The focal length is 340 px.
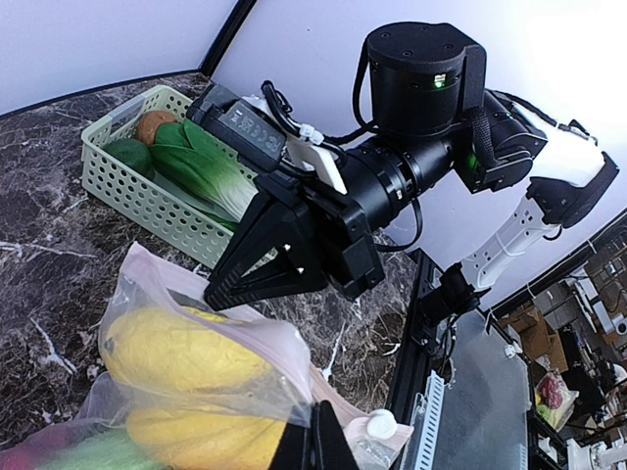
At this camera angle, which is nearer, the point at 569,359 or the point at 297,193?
the point at 297,193

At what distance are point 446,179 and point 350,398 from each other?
0.533 meters

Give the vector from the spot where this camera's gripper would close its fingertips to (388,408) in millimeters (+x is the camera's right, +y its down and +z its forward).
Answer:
(121, 202, 352)

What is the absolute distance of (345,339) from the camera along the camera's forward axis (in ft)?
1.595

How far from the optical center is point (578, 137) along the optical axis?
11.68 inches

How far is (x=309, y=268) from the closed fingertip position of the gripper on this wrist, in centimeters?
12.5

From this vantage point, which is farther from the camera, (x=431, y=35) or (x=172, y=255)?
(x=172, y=255)

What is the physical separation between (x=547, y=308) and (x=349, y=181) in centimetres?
456.7

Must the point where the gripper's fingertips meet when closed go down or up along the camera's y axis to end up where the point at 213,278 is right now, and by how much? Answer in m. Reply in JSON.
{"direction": "up", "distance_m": 0.027}

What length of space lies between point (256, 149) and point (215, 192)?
0.286m

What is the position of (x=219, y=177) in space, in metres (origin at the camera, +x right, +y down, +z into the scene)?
(-0.113, -0.078, 0.432)

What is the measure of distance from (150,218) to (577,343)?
3.941 meters

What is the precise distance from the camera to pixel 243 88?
0.790 meters

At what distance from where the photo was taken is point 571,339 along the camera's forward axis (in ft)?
8.874

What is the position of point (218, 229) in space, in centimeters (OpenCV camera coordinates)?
(-9.6, -0.8, 36.5)

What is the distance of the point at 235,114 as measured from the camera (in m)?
0.153

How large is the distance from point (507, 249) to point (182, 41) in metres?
0.763

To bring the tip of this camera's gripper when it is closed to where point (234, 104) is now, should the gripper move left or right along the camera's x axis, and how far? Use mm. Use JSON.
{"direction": "left", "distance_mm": 37}

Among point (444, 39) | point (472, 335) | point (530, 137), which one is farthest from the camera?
point (472, 335)

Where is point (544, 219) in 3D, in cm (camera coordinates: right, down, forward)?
(33.5, -2.3, 39.0)

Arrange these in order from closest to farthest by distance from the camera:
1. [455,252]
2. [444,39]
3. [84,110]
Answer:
[444,39]
[84,110]
[455,252]

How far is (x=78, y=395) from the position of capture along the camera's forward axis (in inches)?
9.36

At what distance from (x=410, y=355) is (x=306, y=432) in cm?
53.4

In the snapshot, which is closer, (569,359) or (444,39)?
(444,39)

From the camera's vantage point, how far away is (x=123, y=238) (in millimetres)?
368

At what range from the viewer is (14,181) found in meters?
0.303

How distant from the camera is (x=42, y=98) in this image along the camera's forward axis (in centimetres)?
40.4
